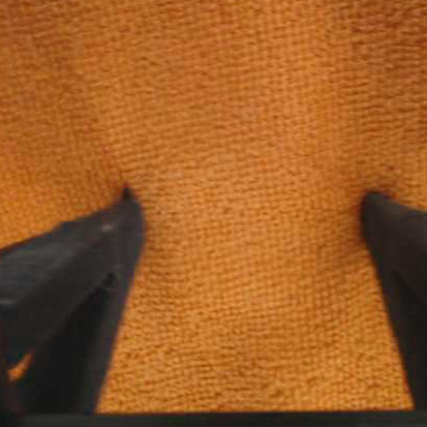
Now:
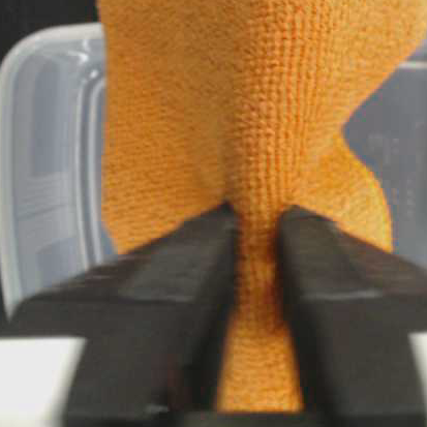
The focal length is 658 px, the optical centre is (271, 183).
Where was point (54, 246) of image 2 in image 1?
out of view
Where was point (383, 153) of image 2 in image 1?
out of view
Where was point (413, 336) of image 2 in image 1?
on the gripper
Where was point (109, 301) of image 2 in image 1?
on the gripper
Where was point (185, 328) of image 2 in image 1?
on the gripper
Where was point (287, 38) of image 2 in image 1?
out of view
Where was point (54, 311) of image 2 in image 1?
on the gripper
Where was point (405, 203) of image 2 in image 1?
out of view
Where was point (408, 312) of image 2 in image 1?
on the gripper
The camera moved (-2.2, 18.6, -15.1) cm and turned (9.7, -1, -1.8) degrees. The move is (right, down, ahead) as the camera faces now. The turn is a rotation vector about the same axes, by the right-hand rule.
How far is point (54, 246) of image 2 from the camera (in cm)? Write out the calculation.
In image 1: out of view, so can't triangulate
Depth by eye: about 29.8 cm
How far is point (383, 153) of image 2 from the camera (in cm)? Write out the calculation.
In image 1: out of view, so can't triangulate
Depth by eye: about 30.6 cm
